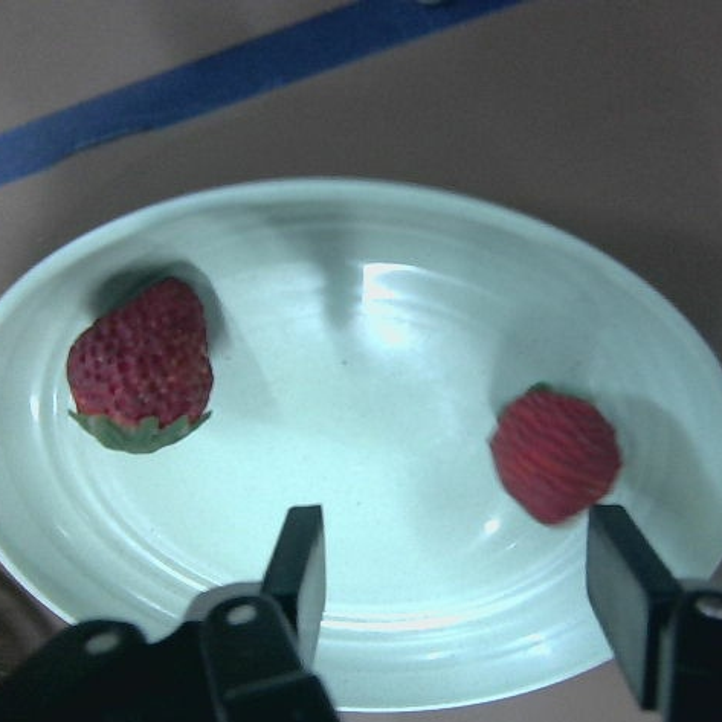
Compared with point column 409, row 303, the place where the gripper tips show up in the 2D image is lower.
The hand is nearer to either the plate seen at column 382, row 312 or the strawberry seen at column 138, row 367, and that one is the plate.
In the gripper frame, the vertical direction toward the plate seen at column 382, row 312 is up.
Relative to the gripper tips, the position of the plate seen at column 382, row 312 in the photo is higher.
